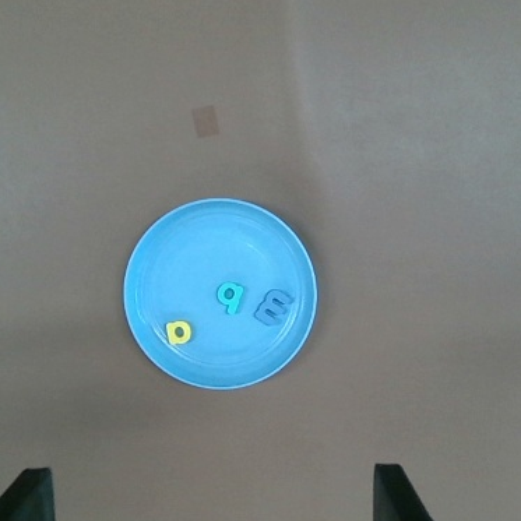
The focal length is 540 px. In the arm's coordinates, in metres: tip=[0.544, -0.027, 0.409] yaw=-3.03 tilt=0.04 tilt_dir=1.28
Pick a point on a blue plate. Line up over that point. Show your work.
Blue plate: pixel (219, 278)
Spot straight below the gripper: (246, 282)
Error right in the image ≈ -0.028 m
Error up in the image ≈ 0.005 m
Image right, in the arm's axes = (cos(yaw), sin(yaw)) = (cos(-3.03), sin(-3.03)) = (-0.994, -0.111)
Image up, in the arm's axes = (-sin(yaw), cos(yaw)) = (0.111, -0.994)
Move = error right × image right + error up × image up = -0.028 × (-0.994, -0.111) + 0.005 × (0.111, -0.994) = (0.028, -0.002) m
Target = tip + move = (0.544, -0.027) + (0.028, -0.002) = (0.572, -0.029) m
Distance to move = √(0.028² + (-0.002)²) = 0.028 m
Lined up before moving (within 0.02 m)? 0.028 ≥ 0.02, so no
